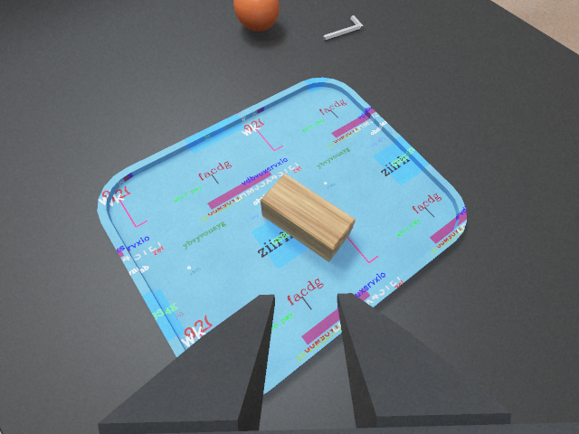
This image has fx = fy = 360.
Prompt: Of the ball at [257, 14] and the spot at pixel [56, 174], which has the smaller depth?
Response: the spot at pixel [56, 174]

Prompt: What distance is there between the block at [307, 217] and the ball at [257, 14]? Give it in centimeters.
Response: 28.0 cm

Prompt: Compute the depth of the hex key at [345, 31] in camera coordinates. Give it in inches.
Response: 18.7 in

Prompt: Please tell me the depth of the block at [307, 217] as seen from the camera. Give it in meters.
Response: 0.315 m

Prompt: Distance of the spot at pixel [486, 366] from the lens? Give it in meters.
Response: 0.295 m

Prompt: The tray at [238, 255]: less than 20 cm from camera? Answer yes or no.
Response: no

